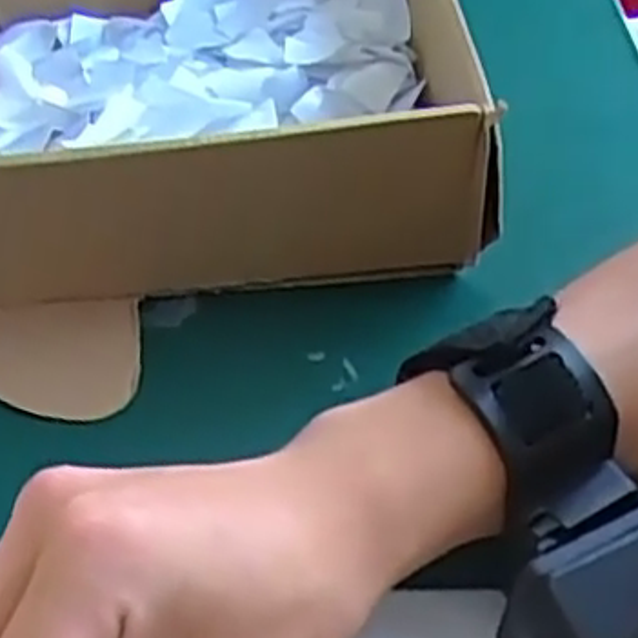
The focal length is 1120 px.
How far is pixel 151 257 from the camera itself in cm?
39.2

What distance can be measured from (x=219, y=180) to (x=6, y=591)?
0.174 meters

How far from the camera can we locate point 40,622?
22.7 centimetres

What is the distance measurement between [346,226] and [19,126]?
162 millimetres

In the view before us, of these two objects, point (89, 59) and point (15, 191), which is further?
point (89, 59)

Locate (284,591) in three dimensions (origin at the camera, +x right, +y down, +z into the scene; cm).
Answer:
(-0.8, 6.0, 25.1)

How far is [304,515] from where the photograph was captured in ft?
0.868

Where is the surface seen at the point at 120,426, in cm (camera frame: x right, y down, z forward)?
(-6.7, 3.6, 37.9)

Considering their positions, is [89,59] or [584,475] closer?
[584,475]

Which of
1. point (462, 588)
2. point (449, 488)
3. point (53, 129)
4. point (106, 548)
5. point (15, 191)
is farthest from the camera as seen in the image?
point (53, 129)

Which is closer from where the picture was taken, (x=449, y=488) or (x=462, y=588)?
(x=449, y=488)

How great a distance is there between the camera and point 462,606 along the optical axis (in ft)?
1.051

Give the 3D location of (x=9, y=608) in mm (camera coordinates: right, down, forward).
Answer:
(-63, 59, 230)

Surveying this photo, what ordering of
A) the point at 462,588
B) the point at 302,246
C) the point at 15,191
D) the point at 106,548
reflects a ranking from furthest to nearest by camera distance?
the point at 302,246 > the point at 15,191 > the point at 462,588 > the point at 106,548

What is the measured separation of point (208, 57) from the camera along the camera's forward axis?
49.3 cm

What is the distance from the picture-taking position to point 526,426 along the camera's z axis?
0.954 ft

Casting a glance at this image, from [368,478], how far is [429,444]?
19 mm

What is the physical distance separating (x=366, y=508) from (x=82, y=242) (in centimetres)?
16.1

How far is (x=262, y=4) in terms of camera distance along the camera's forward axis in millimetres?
509

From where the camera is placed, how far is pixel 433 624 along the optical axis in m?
0.315

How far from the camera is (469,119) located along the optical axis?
0.367 meters

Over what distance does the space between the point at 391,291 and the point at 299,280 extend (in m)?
0.035

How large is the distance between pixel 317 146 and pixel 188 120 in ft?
0.347
